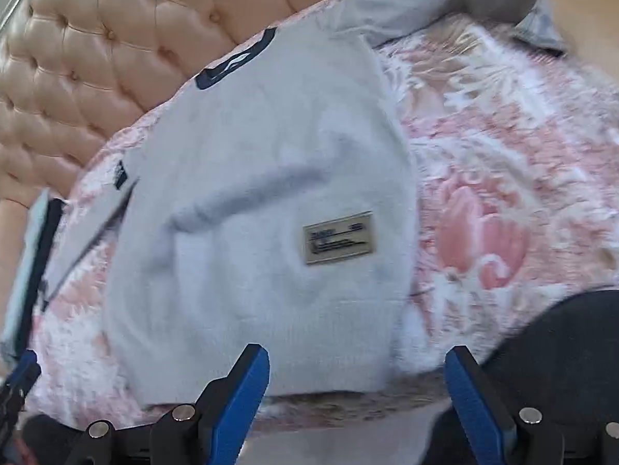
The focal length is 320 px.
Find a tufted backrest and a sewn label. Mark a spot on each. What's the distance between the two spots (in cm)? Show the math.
Tufted backrest: pixel (127, 37), depth ≈ 39.8 cm
Sewn label: pixel (340, 236), depth ≈ 18.6 cm
Gap in the image plane ≈ 63.6 cm
Depth gap = 39.8 − 18.6 = 21.2 cm
Straight-line distance = √(gap in the image plane² + depth gap²) = √(63.6² + 21.2²) = 67.0 cm
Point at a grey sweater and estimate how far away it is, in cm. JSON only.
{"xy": [257, 199], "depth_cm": 21.2}
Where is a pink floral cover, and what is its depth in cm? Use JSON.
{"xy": [515, 157], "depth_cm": 17.8}
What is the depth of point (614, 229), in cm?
15.1
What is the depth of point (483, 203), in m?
0.177
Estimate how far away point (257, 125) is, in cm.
25.4
